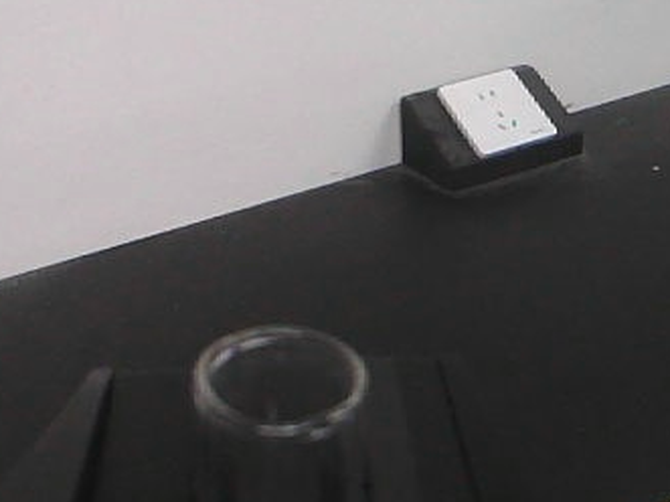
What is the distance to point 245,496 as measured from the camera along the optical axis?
9.4cm

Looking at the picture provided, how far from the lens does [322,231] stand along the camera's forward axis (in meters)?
0.852

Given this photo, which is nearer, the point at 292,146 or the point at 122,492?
the point at 122,492

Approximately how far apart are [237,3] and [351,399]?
762 mm

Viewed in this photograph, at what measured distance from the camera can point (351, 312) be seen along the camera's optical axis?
736 millimetres

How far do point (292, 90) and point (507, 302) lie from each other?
11.12 inches

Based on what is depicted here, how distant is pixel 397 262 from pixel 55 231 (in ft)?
0.938

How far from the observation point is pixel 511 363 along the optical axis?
667mm

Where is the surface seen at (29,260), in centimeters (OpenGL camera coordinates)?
(-25.5, -0.8, -82.2)

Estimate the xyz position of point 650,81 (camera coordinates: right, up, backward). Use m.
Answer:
(0.336, 0.181, -1.083)

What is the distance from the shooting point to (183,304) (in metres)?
0.760

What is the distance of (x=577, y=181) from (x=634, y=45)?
0.234 m

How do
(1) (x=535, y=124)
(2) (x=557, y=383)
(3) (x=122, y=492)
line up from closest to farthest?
(3) (x=122, y=492) → (2) (x=557, y=383) → (1) (x=535, y=124)

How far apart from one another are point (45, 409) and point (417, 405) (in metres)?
0.592

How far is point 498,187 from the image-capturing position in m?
0.906

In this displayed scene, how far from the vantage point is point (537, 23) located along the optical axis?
3.214 feet

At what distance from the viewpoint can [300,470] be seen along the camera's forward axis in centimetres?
9.4

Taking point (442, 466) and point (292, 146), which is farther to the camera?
point (292, 146)

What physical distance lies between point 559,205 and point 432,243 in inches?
4.89

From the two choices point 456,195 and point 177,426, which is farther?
point 456,195

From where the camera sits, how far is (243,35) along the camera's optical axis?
0.837 metres

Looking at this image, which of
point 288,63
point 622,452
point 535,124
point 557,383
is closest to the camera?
point 622,452

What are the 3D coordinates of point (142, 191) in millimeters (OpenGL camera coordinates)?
(-165, 51, -849)
